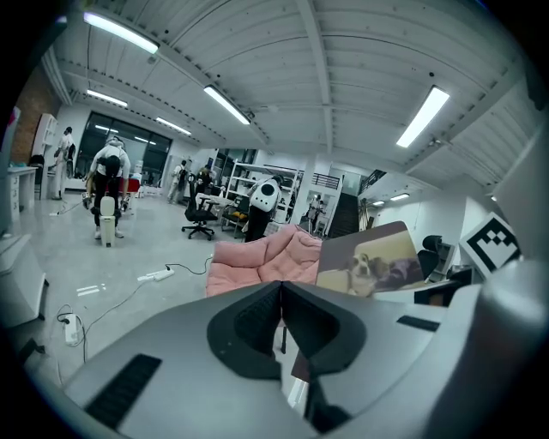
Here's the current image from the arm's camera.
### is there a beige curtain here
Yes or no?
no

